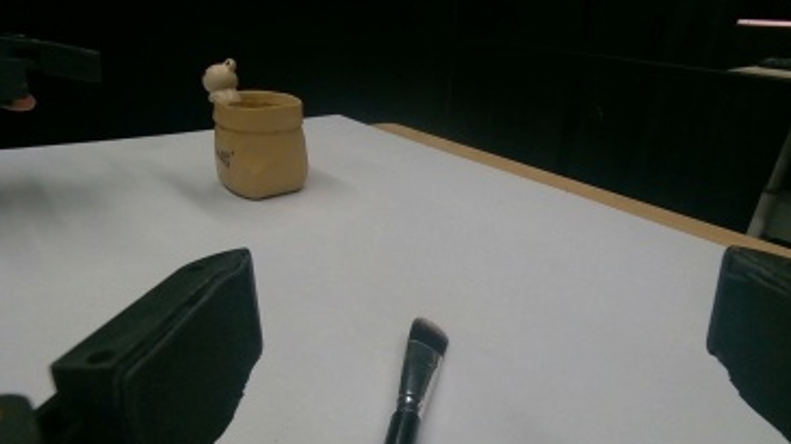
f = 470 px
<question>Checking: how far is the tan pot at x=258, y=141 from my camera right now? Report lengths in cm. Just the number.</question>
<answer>38.0</answer>
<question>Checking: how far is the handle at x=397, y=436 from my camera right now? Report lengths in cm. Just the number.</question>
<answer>18.2</answer>
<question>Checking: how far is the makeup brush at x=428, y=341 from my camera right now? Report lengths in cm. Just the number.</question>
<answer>23.5</answer>
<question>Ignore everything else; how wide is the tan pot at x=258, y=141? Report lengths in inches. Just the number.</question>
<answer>2.8</answer>
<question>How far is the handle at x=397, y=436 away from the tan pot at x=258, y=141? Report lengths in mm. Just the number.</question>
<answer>281</answer>
